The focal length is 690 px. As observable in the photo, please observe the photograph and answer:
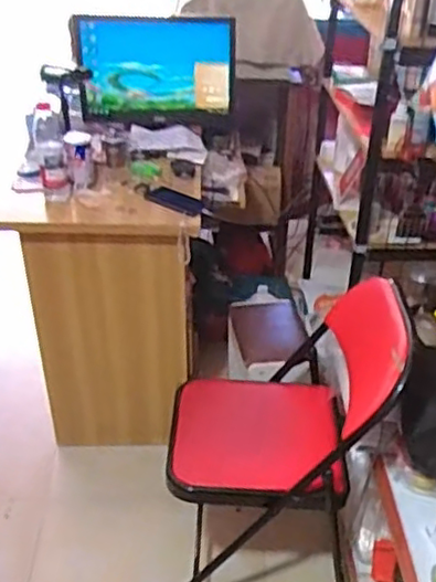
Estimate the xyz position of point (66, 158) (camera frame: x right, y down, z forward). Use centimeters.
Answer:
(-35.2, -29.6, 175.9)

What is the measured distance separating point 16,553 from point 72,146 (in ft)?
3.244

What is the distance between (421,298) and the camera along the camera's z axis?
69.39 inches

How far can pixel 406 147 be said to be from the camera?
5.528 ft

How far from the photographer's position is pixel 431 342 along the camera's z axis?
154.3 centimetres

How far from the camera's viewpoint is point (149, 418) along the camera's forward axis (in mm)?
1967

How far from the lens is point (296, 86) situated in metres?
2.507

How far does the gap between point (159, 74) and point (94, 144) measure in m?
0.326

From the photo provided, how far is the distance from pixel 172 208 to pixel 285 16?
97.8cm

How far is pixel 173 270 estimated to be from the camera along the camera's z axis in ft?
5.706

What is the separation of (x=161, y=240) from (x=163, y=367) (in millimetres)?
394

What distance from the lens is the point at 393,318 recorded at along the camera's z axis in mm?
1333

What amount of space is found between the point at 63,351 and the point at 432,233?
998mm

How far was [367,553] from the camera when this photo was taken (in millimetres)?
1481

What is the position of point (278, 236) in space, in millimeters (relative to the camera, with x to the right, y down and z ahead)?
(239, -192, 2750)

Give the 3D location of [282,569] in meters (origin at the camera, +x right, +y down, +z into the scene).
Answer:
(0.154, 0.673, 1.585)

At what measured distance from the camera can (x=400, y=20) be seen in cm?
158.6
